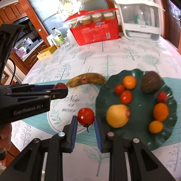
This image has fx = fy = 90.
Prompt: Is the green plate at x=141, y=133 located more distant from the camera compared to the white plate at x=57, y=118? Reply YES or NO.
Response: NO

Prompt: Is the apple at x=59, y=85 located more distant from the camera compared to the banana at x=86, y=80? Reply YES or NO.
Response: NO

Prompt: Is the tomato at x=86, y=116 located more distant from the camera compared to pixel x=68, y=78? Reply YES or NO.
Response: NO

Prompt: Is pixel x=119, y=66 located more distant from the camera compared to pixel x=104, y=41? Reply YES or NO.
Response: NO

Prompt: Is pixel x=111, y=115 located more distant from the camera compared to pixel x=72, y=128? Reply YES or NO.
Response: YES

